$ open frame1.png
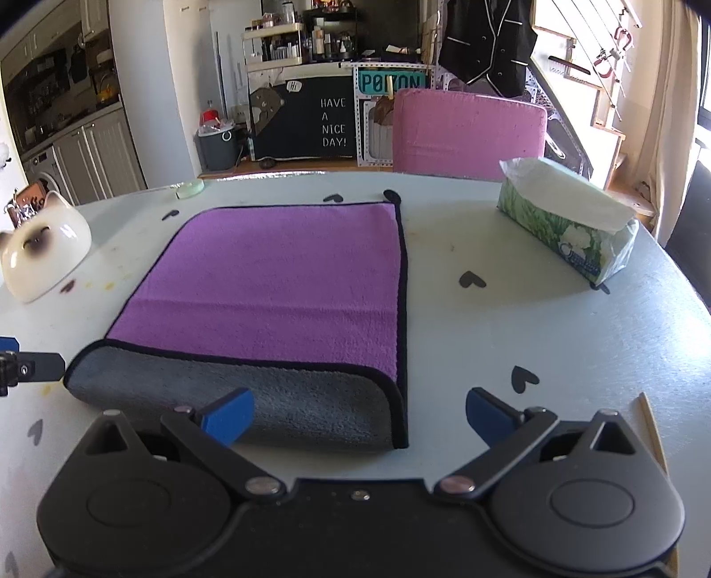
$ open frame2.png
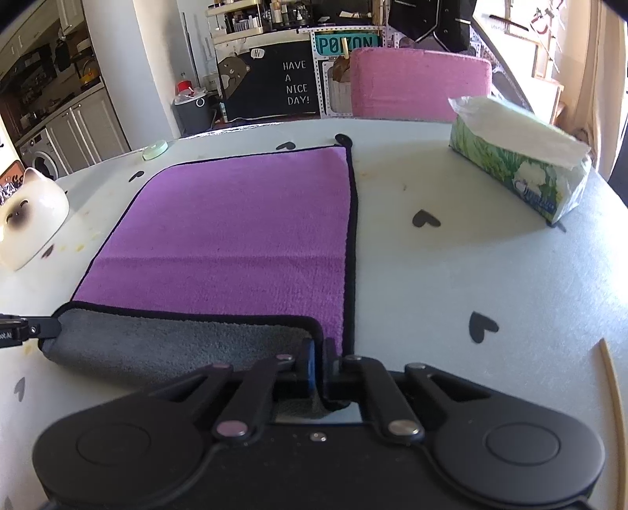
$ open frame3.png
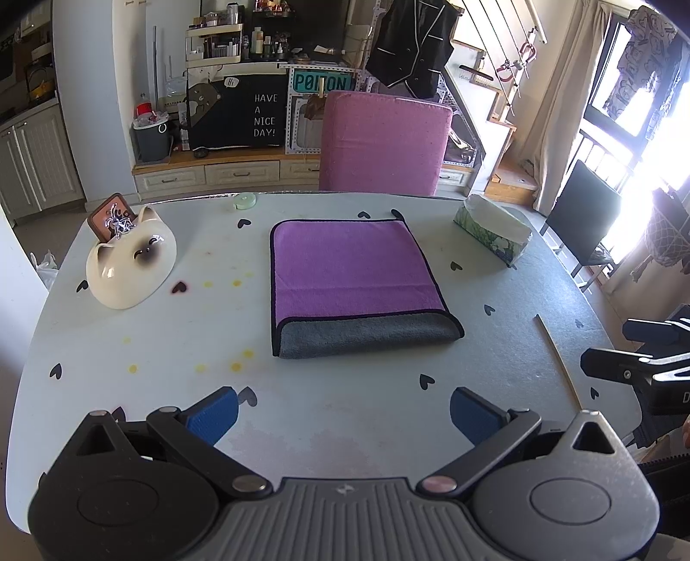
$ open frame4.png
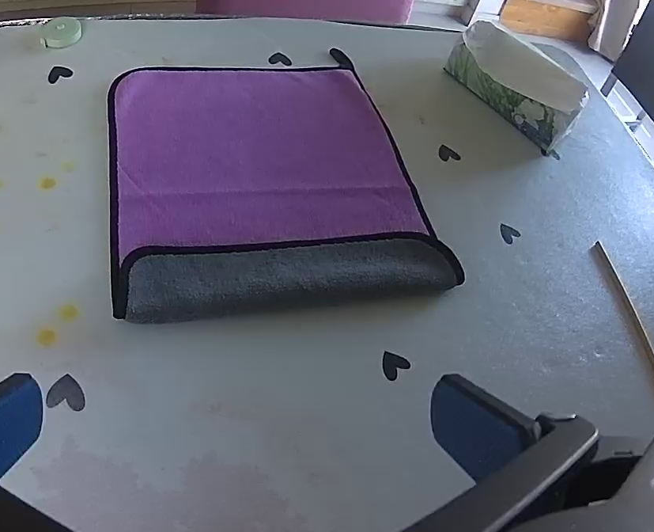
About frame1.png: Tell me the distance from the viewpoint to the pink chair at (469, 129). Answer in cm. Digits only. 130
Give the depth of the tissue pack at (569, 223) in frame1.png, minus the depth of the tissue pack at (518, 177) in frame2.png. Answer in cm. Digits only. 5
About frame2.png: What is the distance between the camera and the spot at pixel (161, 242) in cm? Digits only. 27
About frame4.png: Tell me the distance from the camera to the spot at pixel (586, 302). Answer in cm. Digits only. 56
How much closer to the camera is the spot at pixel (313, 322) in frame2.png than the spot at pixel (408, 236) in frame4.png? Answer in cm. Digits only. 35
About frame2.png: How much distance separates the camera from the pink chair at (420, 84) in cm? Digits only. 116
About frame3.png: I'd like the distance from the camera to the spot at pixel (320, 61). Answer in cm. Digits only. 147
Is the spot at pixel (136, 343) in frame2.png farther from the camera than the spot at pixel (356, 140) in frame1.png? no
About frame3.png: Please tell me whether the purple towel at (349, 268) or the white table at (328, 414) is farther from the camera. purple towel
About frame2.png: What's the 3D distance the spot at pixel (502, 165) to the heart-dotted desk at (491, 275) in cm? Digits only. 14
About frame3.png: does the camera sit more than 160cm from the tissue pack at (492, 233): no
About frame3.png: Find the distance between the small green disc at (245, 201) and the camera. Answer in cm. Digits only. 64
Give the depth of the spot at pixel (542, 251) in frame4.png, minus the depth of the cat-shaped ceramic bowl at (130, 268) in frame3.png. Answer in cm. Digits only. 18
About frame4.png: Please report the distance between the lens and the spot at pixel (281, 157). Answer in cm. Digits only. 56
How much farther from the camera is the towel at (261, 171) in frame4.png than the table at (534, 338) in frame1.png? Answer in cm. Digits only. 29
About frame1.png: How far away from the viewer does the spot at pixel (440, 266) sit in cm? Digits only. 32
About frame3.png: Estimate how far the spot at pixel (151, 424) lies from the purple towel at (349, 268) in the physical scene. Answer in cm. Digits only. 50
